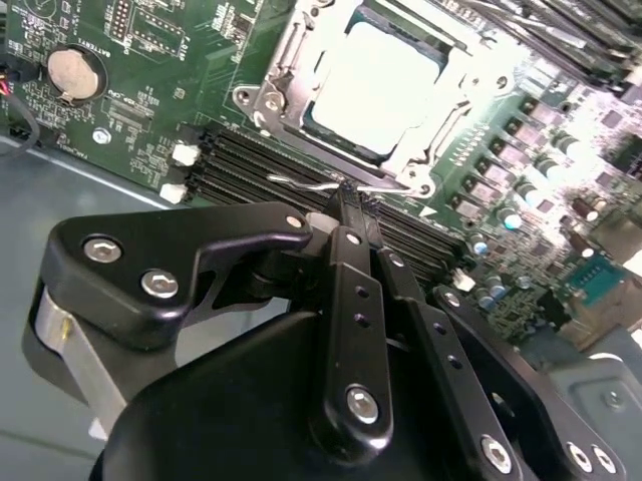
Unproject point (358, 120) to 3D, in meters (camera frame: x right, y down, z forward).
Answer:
(0.017, -0.050, 0.167)

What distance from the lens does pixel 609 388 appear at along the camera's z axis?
0.175 metres

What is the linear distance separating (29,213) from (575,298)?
10.57 inches

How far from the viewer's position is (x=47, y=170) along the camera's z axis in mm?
176

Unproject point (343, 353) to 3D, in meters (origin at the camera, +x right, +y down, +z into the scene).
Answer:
(0.004, 0.020, 0.071)

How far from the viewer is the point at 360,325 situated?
3.31 inches

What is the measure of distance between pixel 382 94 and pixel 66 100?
135 mm

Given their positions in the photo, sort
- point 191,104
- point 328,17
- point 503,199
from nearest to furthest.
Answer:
point 328,17 → point 191,104 → point 503,199

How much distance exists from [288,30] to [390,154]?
6.6 cm

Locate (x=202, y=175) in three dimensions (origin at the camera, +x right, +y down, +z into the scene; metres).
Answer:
(-0.054, -0.029, 0.183)

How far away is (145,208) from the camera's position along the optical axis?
7.42 inches

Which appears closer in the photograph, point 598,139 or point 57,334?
point 57,334

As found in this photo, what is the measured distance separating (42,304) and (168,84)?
0.124 metres

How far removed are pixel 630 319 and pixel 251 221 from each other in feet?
0.647

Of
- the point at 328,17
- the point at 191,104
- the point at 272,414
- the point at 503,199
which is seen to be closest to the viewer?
the point at 272,414

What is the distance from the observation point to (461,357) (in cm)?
8.7

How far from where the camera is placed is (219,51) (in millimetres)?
162

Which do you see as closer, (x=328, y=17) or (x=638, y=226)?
(x=328, y=17)

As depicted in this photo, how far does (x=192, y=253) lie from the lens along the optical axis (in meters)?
0.082

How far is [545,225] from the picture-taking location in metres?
0.202

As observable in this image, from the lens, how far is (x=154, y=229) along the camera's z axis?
0.273 ft

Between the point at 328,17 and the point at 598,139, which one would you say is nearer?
the point at 328,17

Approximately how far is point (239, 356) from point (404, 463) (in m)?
0.033
